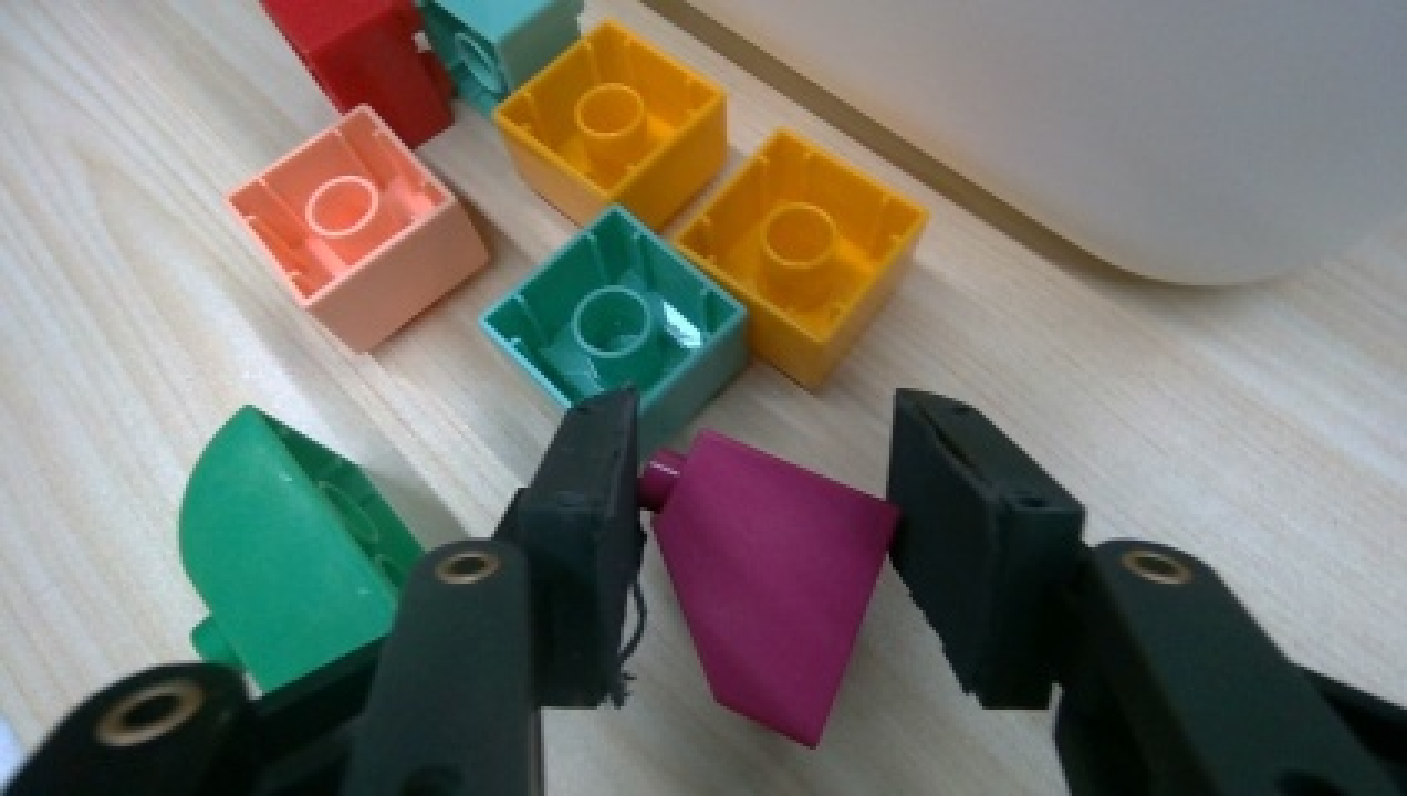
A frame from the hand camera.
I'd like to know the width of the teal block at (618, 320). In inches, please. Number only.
1.4
